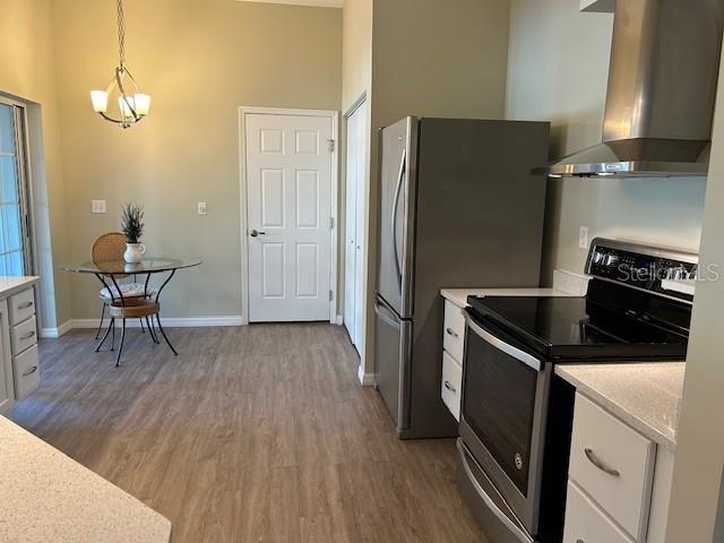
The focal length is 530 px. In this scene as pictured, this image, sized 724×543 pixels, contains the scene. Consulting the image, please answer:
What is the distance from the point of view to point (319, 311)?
17.5ft

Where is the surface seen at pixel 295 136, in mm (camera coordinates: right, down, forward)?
(-628, -1283, 4996)

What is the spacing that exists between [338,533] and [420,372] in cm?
98

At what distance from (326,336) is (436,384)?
2149 millimetres

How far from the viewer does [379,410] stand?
10.7 ft

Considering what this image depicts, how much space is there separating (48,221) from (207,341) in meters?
1.69

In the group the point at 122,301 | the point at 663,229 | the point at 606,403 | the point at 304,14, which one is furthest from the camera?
the point at 304,14

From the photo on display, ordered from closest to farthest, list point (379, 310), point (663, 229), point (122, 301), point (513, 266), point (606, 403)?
point (606, 403), point (663, 229), point (513, 266), point (379, 310), point (122, 301)

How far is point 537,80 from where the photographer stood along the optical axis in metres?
3.01

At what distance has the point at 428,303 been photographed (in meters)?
2.79

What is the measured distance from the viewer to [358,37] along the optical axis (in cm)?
389

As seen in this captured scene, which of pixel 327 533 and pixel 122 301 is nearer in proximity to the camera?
pixel 327 533

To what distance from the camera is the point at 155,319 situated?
5.18 metres

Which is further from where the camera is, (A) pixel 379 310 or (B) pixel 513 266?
(A) pixel 379 310

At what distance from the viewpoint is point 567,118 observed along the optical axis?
2707 mm

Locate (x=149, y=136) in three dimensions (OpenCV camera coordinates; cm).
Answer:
(-194, -123, 480)

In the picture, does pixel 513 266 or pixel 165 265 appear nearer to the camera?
pixel 513 266

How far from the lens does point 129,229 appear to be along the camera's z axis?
13.6 feet

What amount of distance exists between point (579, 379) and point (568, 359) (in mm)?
131

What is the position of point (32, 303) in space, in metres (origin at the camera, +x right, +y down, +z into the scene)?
(-1.86, 0.18, 2.96)

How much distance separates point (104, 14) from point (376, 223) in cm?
323

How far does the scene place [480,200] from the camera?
272cm

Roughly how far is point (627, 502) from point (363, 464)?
157 cm
